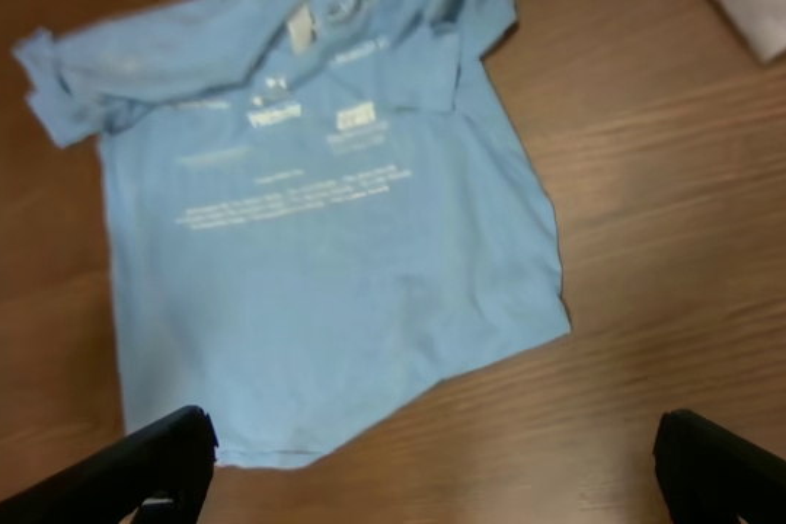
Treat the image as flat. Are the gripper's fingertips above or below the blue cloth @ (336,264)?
below
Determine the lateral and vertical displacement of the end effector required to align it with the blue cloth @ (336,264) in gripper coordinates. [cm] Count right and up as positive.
(-9.4, -11.7)
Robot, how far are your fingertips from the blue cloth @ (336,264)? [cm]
36.4
